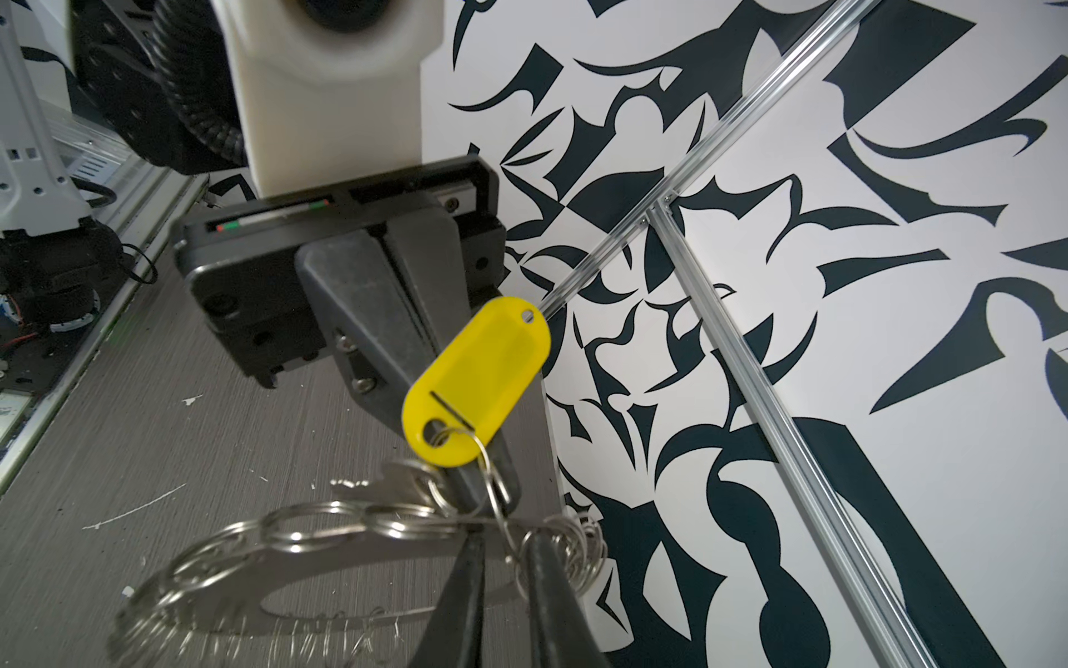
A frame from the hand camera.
the yellow key tag maximum length	4.8 centimetres
sensor-to-yellow key tag distance	9.2 centimetres
width (the yellow key tag)	2.2 centimetres
